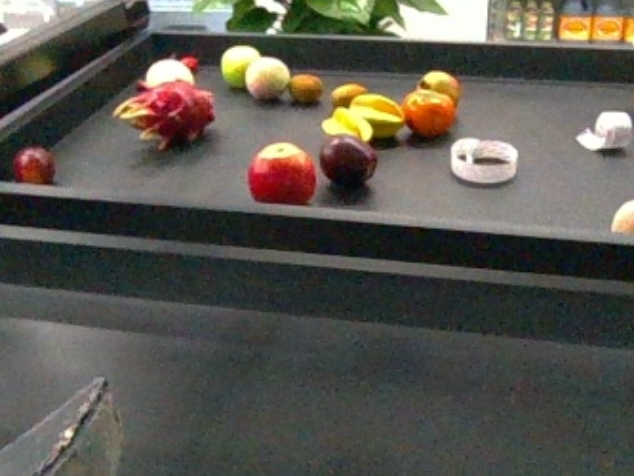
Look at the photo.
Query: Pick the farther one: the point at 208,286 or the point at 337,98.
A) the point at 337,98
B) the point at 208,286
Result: A
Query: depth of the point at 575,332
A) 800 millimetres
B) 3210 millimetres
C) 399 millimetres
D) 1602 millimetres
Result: A
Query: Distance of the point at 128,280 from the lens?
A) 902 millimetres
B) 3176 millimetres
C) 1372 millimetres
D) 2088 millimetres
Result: A
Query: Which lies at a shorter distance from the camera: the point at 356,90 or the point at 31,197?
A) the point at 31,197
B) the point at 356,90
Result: A
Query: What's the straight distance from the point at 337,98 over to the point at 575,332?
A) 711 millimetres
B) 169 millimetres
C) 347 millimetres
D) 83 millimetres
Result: A
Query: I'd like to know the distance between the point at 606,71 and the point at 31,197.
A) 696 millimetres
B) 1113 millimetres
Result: B
